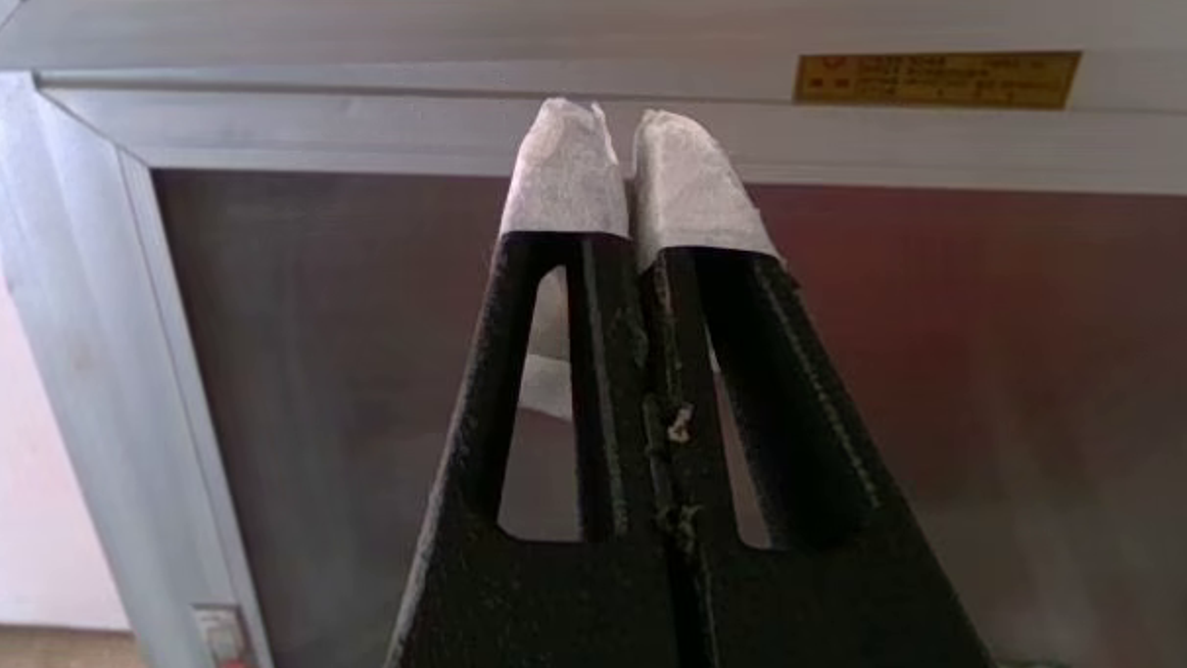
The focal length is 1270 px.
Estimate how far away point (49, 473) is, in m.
0.923
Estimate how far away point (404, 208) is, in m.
0.450
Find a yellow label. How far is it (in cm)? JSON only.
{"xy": [935, 75], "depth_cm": 39.1}
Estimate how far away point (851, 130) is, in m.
0.408
